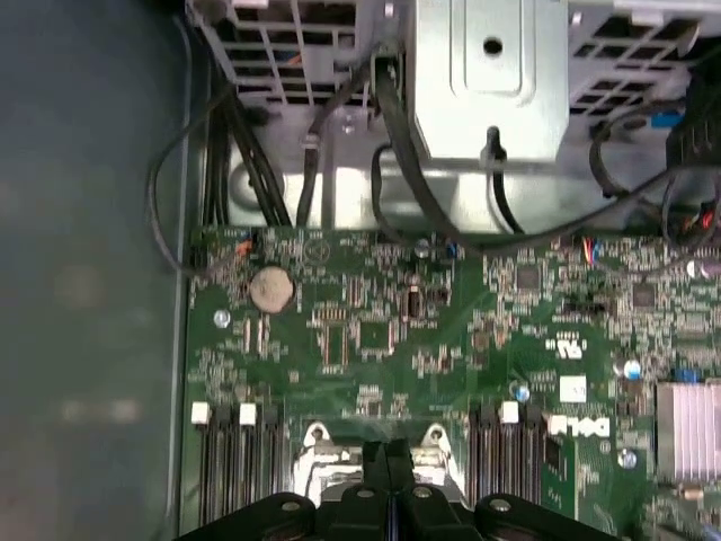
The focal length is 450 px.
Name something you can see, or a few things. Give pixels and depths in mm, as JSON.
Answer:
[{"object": "green board", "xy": [372, 327], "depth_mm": 214}]

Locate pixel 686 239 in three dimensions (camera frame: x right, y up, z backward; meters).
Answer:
(0.158, 0.018, -0.213)

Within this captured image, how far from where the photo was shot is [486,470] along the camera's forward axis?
209 millimetres

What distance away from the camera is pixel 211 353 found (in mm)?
211

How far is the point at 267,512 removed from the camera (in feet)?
0.330

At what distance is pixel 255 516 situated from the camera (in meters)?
0.098

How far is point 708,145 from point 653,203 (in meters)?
0.063

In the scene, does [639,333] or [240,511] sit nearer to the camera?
[240,511]

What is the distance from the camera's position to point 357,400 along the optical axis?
21.2cm

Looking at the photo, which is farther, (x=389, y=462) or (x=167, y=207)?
(x=167, y=207)

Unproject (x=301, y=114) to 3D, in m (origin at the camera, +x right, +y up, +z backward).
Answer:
(-0.030, 0.085, -0.233)

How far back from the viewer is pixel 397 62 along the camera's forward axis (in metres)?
0.158

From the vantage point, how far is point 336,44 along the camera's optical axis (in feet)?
0.561

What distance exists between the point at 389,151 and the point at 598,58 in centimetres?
10.0

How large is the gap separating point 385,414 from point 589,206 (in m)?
0.151

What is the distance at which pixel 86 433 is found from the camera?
0.443 ft
